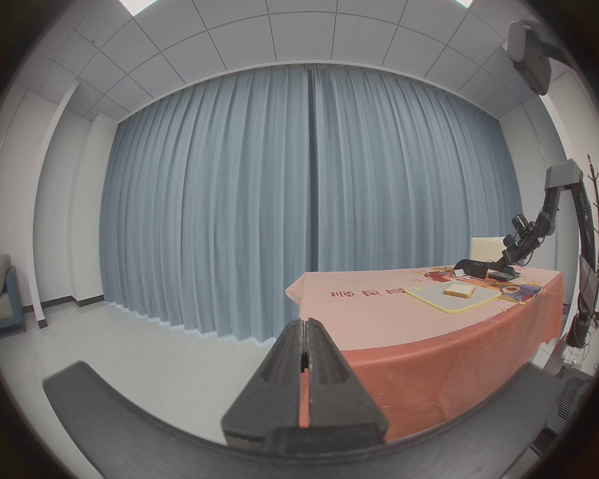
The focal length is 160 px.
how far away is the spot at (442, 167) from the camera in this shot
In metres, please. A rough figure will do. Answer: Approximately 1.2 m
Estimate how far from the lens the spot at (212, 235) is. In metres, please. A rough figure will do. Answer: Approximately 1.3 m
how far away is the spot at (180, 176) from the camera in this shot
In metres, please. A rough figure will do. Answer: Approximately 1.3 m
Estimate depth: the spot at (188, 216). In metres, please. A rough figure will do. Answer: Approximately 1.3 m
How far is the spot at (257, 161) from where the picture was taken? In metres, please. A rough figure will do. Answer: Approximately 1.3 m
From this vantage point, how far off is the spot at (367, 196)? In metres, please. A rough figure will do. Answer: Approximately 1.2 m
